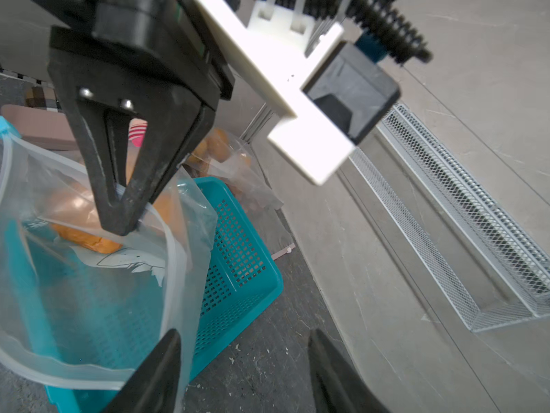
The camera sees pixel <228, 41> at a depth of 9 centimeters.
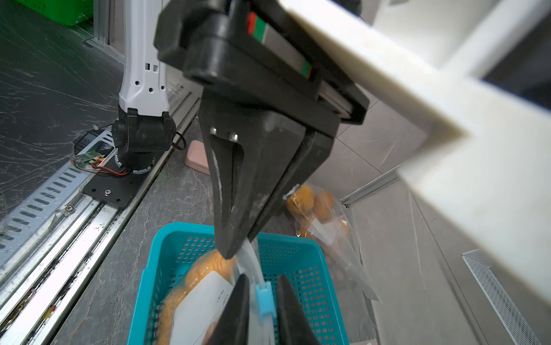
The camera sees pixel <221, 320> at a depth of 7 centimeters.
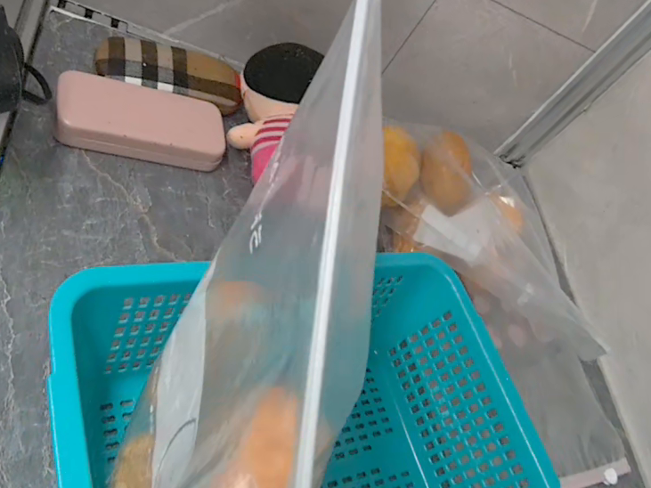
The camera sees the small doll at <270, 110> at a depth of 63 centimeters.
